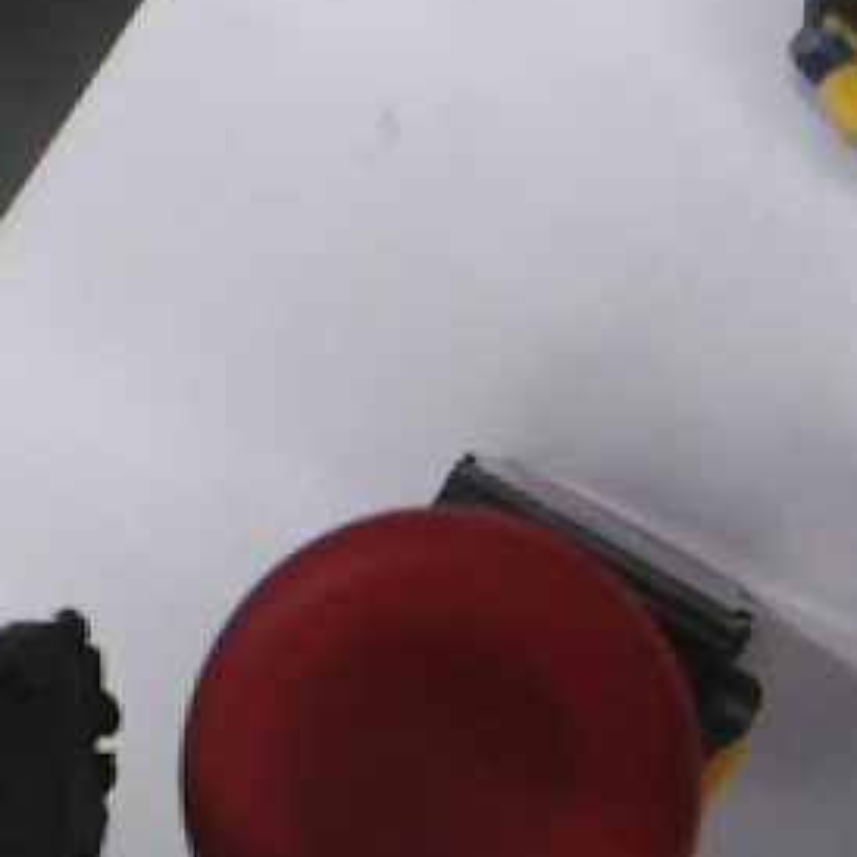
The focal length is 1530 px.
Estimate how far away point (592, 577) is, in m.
0.111
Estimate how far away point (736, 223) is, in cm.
18.3
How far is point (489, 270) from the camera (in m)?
0.187
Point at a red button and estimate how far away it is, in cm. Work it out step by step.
Pixel: (442, 764)
Edges: (186, 777), (699, 777)
Size in the image = 699 - 186 = 513 px
True size: about 3.7 cm
Depth = focal length * true size / size in the image = 1530 * 3.7 / 513 = 11.0 cm
